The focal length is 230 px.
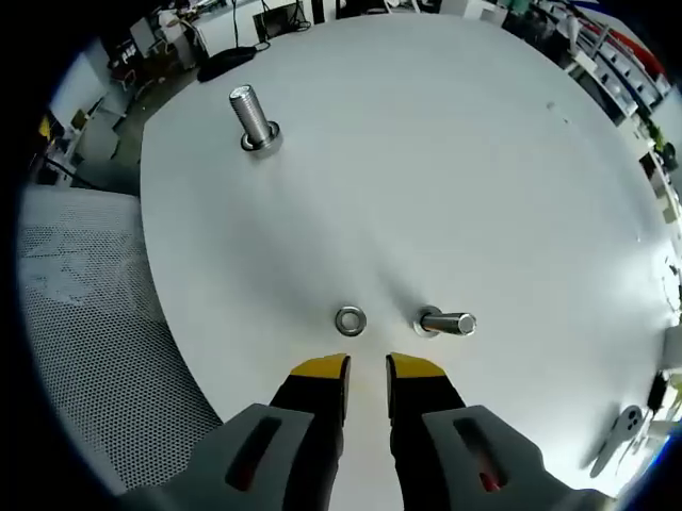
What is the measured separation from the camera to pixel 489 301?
13.8 centimetres

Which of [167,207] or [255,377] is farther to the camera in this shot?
[167,207]

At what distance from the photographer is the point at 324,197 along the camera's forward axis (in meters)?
0.159

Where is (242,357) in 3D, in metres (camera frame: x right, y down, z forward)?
(-0.079, 0.070, 0.130)

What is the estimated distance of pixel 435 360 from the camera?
0.424 ft

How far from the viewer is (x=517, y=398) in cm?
11.7

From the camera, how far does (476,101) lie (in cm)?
19.4

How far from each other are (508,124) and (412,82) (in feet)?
0.404

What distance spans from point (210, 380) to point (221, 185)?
0.529ft

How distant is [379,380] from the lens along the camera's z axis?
0.416 ft

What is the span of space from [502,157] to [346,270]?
184 mm

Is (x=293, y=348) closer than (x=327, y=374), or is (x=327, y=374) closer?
(x=327, y=374)

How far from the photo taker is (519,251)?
0.482ft

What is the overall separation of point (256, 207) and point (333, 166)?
67 millimetres

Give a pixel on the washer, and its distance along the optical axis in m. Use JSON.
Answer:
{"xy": [350, 319], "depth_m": 0.137}

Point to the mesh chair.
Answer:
(75,309)

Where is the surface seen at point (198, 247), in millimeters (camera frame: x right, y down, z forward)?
(-128, -7, 151)

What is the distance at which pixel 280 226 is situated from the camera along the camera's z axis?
154 millimetres

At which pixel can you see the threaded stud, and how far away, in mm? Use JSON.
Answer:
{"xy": [448, 323], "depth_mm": 90}

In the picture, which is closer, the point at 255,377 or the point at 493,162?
the point at 255,377
